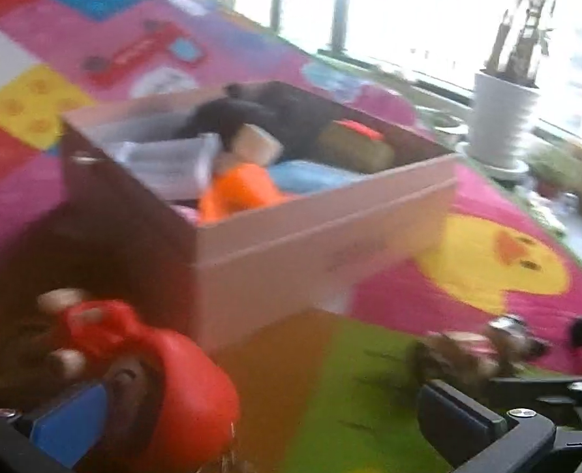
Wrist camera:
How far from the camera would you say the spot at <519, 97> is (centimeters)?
Roughly 166.8cm.
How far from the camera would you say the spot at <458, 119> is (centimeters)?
Roughly 223.4cm.
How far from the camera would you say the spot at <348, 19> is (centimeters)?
Roughly 287.2cm.
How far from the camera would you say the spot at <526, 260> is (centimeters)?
Roughly 33.1cm.
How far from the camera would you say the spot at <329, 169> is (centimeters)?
Roughly 30.8cm.
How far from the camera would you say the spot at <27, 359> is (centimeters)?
Roughly 20.3cm.
